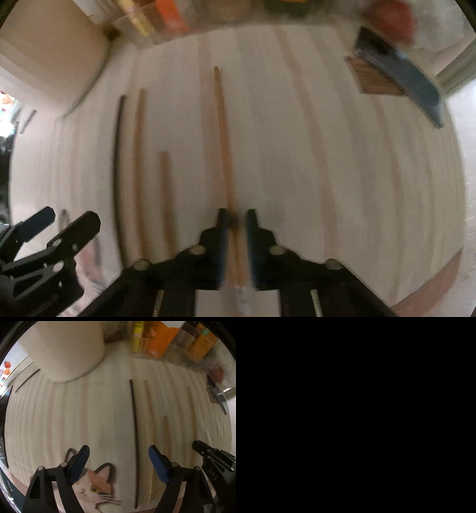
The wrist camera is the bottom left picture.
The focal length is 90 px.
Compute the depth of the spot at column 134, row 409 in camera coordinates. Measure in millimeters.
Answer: 167 millimeters
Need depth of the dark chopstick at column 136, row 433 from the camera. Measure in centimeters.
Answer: 16 centimeters
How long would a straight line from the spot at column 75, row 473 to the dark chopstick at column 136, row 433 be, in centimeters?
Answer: 12 centimeters
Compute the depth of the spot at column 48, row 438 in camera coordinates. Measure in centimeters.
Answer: 16 centimeters
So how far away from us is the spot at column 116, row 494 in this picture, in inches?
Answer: 5 inches
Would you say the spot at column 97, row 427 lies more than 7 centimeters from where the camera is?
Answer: yes
